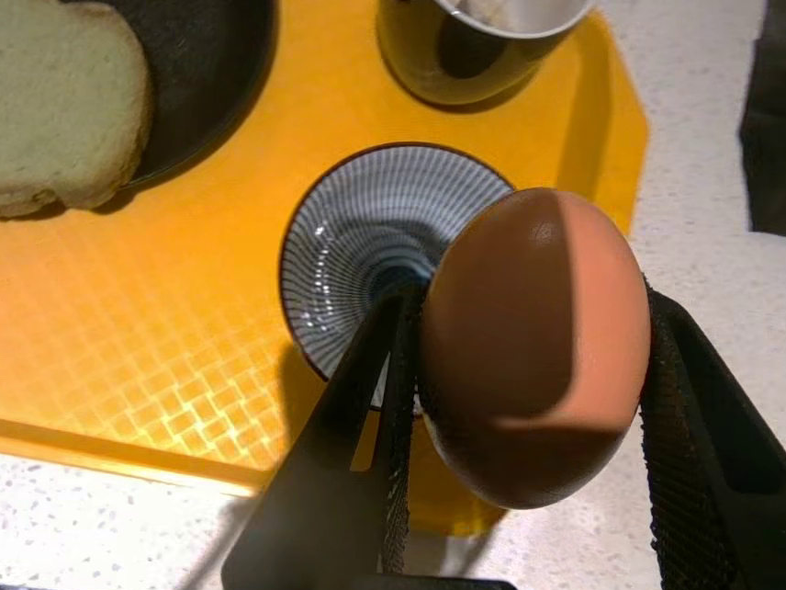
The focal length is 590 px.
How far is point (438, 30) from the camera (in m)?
0.23
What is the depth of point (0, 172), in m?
0.20
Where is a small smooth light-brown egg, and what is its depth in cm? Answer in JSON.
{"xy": [535, 345], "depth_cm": 9.9}
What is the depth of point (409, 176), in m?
0.24
